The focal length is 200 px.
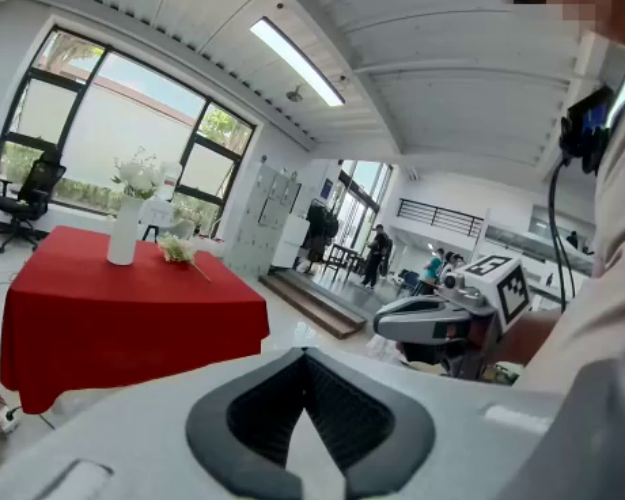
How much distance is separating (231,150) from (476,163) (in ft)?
12.602

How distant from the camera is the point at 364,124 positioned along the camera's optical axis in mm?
2813

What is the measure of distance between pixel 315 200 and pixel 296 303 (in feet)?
8.040

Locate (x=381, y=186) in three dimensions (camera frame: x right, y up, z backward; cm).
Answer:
(186.9, 172.0, -530.9)

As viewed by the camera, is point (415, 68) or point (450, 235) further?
point (450, 235)

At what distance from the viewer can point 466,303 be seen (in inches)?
7.87

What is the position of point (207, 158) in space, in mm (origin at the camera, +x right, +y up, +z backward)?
(-1760, 1543, -3040)

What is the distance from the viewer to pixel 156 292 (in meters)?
0.536

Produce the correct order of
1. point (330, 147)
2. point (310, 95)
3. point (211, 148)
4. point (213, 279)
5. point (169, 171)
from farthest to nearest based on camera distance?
point (330, 147) → point (211, 148) → point (310, 95) → point (169, 171) → point (213, 279)

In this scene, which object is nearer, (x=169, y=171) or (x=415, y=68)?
(x=415, y=68)

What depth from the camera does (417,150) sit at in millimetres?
2736

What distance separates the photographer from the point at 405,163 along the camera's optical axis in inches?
119.02

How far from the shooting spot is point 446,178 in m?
4.676

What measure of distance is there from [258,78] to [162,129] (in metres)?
1.630

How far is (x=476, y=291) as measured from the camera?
0.642 ft

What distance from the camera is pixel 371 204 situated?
208.34 inches

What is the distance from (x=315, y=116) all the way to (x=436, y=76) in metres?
2.044

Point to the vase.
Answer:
(124, 234)
